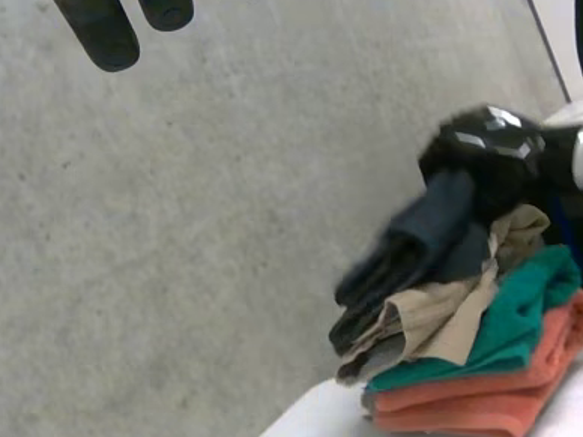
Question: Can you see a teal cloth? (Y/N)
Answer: Y

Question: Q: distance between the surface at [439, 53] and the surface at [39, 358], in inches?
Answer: 53.3 inches

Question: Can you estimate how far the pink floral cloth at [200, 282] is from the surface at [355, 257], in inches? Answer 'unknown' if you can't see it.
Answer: unknown

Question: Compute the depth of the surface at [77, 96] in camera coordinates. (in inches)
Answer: 31.3 inches

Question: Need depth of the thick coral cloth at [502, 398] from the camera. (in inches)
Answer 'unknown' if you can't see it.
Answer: 21.5 inches

